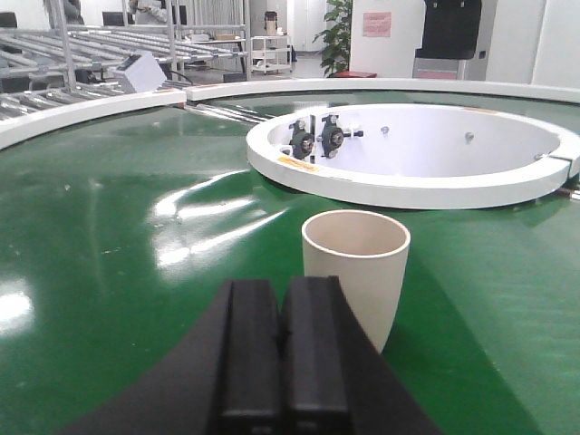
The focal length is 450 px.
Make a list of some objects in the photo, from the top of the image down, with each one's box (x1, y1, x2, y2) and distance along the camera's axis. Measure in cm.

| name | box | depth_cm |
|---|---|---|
| white box | [113, 51, 167, 93] | 173.8 |
| black metal part | [321, 114, 344, 159] | 107.1 |
| black metal part | [289, 120, 314, 160] | 99.6 |
| white paper cup | [302, 209, 411, 352] | 36.0 |
| black metal part | [59, 276, 441, 435] | 8.7 |

